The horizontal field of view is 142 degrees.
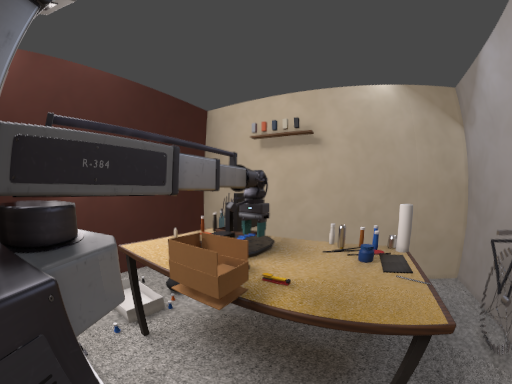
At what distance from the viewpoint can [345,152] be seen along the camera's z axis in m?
2.456

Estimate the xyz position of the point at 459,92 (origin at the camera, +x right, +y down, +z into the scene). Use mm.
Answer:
(2651, -1296, 1521)

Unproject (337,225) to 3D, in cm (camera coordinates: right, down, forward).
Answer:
(105.3, 43.3, 251.0)

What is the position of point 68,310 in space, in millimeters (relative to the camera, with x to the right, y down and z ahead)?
(-194, 123, 125)

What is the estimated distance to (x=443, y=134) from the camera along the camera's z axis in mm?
1783

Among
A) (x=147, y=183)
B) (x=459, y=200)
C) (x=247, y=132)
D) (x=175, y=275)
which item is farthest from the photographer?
(x=247, y=132)

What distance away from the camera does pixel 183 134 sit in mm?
3105

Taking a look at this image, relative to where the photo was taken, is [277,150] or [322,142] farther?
[277,150]

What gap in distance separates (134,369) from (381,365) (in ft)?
5.078

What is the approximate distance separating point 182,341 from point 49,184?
4.913 ft

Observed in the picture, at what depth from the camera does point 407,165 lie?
206.1 cm

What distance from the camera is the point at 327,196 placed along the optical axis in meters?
2.578

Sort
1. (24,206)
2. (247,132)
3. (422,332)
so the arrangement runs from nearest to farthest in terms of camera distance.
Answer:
(24,206) < (422,332) < (247,132)

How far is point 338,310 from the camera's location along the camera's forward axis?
1.831ft

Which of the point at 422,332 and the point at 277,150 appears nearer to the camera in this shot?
the point at 422,332

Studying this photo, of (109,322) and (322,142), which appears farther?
(322,142)

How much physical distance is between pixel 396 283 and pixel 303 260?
52.3 centimetres

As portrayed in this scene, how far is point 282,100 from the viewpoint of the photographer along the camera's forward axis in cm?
286.9

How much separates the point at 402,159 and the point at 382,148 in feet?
0.973

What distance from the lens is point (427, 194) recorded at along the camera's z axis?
193.0 centimetres

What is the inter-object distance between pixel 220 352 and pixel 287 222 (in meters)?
1.992

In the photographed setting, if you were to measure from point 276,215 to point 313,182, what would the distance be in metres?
0.707

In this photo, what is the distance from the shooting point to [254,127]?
2870mm
